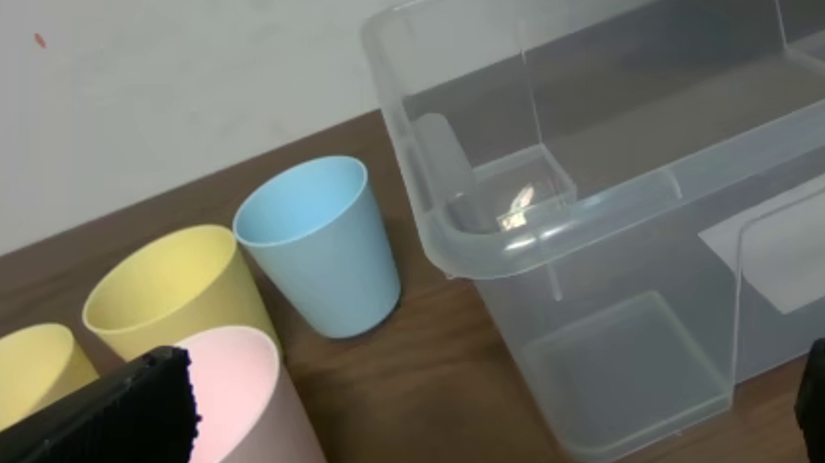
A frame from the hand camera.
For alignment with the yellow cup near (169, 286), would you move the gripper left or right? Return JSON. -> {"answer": "left"}
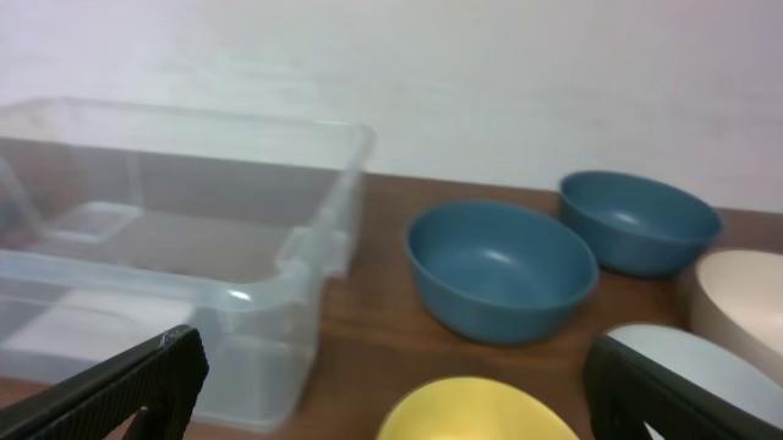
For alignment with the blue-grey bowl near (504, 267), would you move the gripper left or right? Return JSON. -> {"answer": "right"}
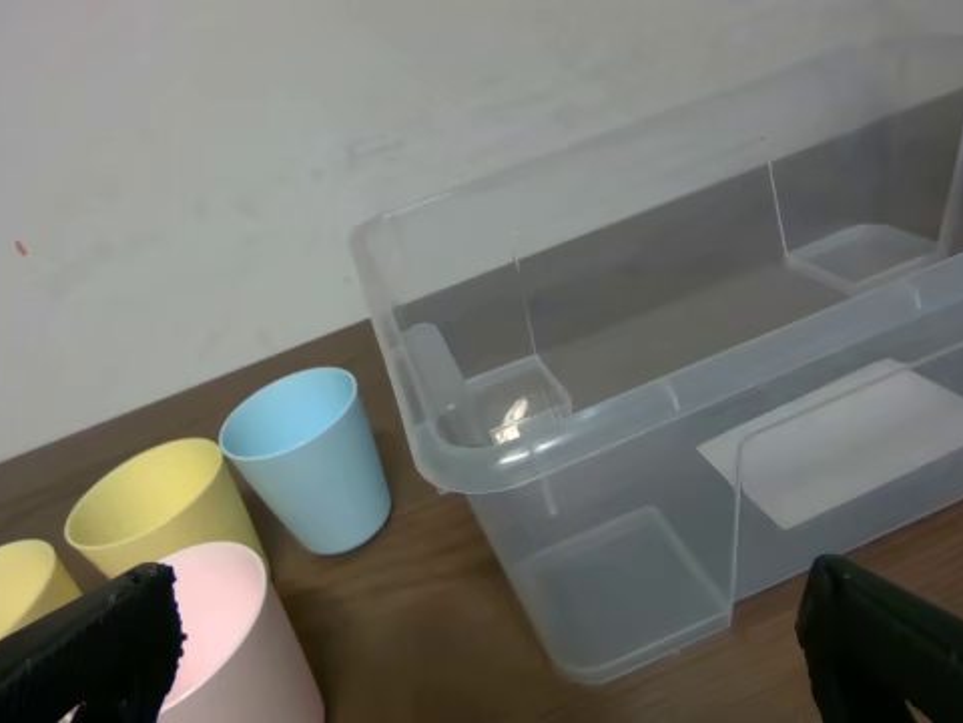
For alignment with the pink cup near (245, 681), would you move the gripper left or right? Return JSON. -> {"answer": "left"}
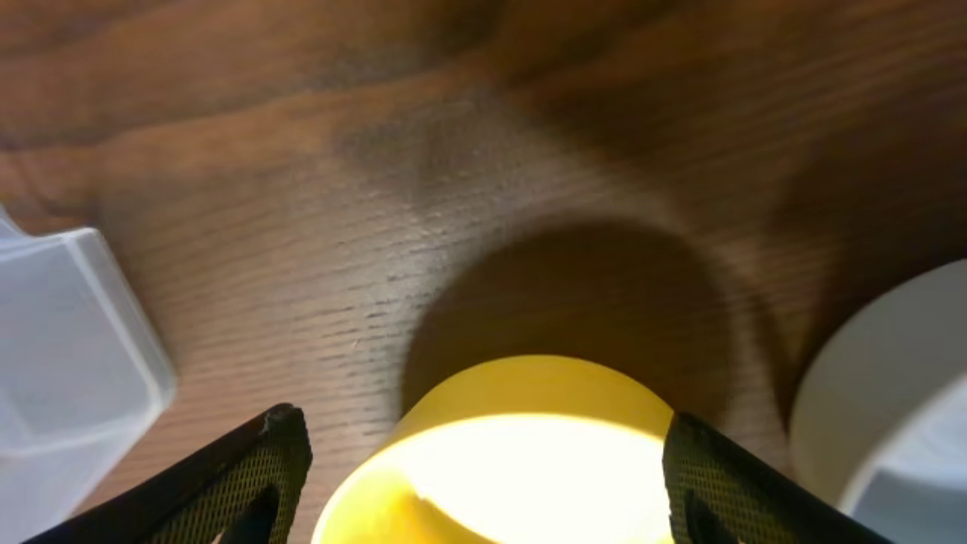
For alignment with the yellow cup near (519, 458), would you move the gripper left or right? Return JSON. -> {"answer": "right"}
